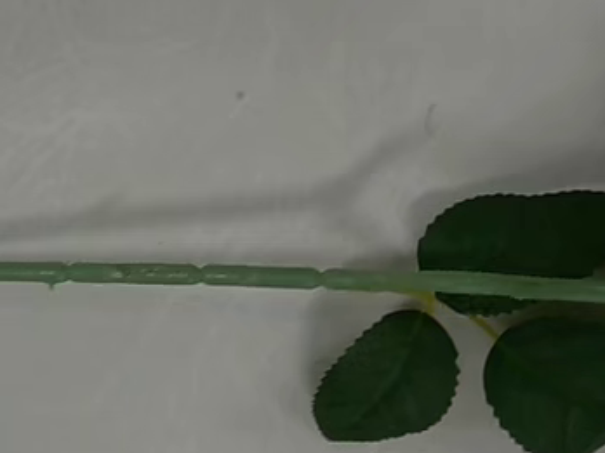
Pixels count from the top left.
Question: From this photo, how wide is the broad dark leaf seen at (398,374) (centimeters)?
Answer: 2.9 cm or so.

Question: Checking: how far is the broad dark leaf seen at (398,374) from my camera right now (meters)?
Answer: 0.176 m, roughly.

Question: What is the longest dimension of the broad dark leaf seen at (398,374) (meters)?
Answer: Roughly 0.043 m.

